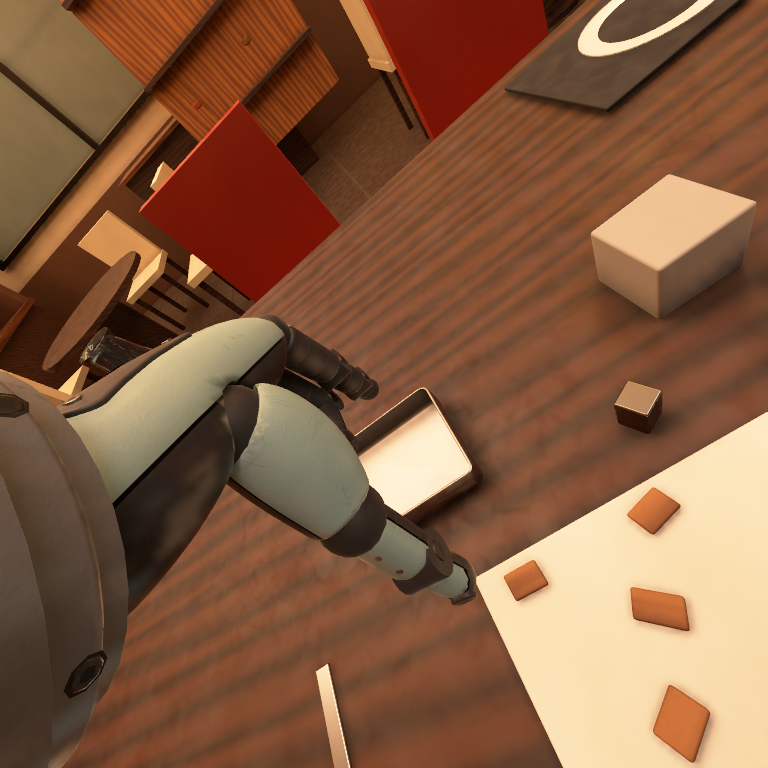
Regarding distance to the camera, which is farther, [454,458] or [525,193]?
[525,193]

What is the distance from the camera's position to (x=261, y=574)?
0.460 metres

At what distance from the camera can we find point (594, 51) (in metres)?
0.563

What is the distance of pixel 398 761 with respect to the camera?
0.952ft

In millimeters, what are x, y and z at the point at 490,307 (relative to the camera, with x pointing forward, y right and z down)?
(455, 135, -97)

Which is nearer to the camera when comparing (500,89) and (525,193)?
(525,193)

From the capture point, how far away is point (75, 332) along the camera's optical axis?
2.244 metres

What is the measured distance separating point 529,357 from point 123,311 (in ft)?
9.367

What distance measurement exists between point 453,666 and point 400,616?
6.1cm

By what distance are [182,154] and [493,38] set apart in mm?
3125

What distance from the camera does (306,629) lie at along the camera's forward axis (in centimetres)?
38.9

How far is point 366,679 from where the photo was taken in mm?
332

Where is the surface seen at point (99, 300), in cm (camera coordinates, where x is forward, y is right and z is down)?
(230.1, -182.5, -53.6)

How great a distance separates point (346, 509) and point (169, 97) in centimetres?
377.2

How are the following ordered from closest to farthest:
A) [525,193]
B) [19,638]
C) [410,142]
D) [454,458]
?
[19,638] < [454,458] < [525,193] < [410,142]

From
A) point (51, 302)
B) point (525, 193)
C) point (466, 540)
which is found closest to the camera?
point (466, 540)

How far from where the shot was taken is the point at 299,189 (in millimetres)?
1232

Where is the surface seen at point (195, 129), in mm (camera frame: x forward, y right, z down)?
(2871, -1509, -2037)

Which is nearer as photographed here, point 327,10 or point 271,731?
point 271,731

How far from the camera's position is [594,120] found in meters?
0.508

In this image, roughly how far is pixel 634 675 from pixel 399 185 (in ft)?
2.596

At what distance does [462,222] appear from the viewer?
22.29 inches

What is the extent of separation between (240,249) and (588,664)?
141.9 centimetres
